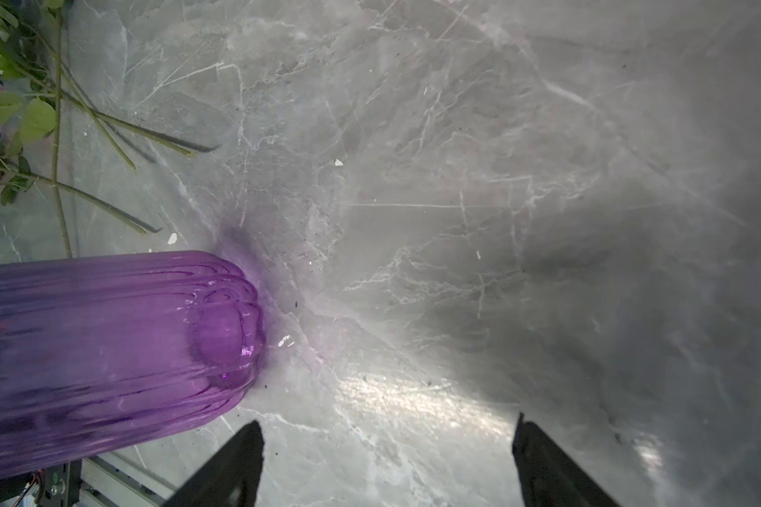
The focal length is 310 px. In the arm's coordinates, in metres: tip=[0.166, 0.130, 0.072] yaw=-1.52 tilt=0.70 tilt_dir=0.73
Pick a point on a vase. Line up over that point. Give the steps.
Vase: pixel (89, 357)
Where the gripper would land: (444, 383)
Error right in the image: about -0.143 m
Error up in the image: about 0.013 m
Image right, in the arm's axes = (cos(yaw), sin(yaw)) = (cos(-1.52), sin(-1.52)) = (0.051, -0.999)
Image up, in the arm's axes = (-sin(yaw), cos(yaw)) = (0.999, 0.051)
Move = error right * image right + error up * image up = -0.143 * (0.051, -0.999) + 0.013 * (0.999, 0.051) = (0.006, 0.144) m
Goal = tip + move = (0.166, 0.130) + (0.006, 0.144) = (0.172, 0.274) m
Distance to move = sqrt(0.006^2 + 0.144^2) = 0.144 m
Already lined up (within 0.02 m)? 0.144 >= 0.02, so no
